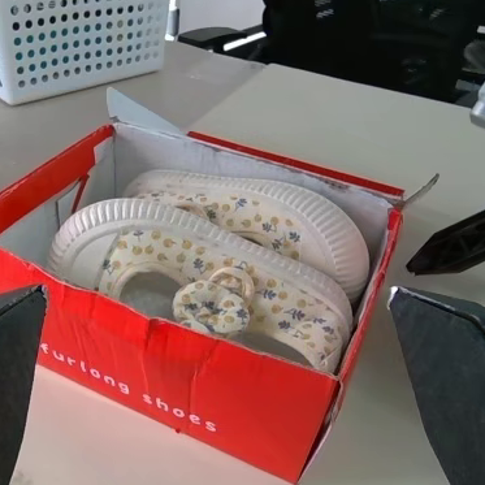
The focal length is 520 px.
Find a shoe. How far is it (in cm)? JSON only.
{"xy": [285, 217], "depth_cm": 28.4}
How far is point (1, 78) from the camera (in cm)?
52.8
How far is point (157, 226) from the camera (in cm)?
26.9
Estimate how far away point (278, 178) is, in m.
0.315
